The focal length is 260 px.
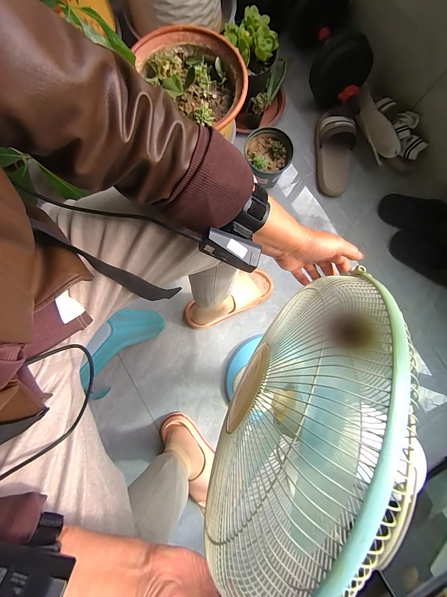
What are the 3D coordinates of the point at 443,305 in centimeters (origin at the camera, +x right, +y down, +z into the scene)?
(66.0, 1.8, 79.5)

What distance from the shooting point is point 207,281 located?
1.663ft

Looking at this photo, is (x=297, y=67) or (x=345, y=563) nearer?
(x=345, y=563)

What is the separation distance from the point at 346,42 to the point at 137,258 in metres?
0.83

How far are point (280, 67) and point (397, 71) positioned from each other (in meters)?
0.35

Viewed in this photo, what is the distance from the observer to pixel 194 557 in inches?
13.00

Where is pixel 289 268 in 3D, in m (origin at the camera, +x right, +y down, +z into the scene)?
(0.095, -0.046, 0.381)

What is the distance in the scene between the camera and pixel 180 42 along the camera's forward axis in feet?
1.90

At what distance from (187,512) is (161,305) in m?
0.55

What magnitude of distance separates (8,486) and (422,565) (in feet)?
3.01

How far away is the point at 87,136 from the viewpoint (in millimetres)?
182

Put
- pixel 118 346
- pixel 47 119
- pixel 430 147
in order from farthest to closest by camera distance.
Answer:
pixel 430 147 → pixel 118 346 → pixel 47 119

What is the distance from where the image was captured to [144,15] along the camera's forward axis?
0.66m

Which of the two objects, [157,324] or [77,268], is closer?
[77,268]

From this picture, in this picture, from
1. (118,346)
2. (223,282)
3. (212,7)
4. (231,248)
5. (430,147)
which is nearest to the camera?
(231,248)

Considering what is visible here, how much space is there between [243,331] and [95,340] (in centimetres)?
41.1

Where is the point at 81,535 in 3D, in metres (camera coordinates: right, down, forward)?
(-0.153, 0.251, 0.303)

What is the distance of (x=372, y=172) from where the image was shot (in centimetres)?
82.5

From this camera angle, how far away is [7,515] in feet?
0.93

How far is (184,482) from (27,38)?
0.70 metres

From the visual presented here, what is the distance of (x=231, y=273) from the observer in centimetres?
49.0

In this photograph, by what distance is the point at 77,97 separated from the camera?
0.16 metres

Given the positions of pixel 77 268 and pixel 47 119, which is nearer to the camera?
pixel 47 119
